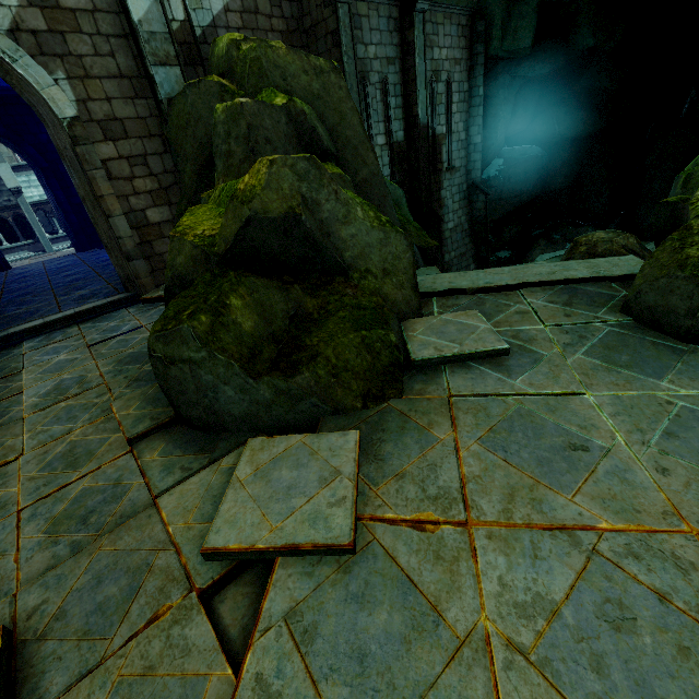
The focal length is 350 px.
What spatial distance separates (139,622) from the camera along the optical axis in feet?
6.89

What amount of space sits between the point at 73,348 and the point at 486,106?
57.3 feet

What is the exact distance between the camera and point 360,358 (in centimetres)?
362

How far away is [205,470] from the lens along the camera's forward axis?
3104 millimetres

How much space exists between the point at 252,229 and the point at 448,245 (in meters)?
13.3

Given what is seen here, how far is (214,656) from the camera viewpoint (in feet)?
6.26

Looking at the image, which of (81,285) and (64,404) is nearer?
(64,404)

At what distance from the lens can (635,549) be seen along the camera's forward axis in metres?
1.94

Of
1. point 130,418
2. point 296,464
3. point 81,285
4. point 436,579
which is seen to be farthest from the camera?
point 81,285

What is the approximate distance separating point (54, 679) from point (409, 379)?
323 centimetres

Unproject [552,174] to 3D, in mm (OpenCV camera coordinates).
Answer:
(11576, -10016, 19969)

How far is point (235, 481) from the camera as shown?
8.89 ft

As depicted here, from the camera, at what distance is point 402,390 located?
352 cm

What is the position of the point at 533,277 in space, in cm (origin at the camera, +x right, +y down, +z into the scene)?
(277, -108, 526)

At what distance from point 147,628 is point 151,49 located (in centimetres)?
922

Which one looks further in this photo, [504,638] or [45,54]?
[45,54]

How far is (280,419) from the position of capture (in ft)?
11.1

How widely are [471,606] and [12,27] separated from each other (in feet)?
32.8

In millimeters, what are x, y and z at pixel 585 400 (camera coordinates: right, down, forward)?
(2076, 446, 3068)

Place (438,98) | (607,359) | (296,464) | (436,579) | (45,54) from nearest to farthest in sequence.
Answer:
(436,579), (296,464), (607,359), (45,54), (438,98)

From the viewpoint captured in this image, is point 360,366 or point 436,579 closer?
point 436,579

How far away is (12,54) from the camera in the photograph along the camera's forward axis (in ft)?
19.1

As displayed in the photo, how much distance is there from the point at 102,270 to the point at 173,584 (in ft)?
39.4
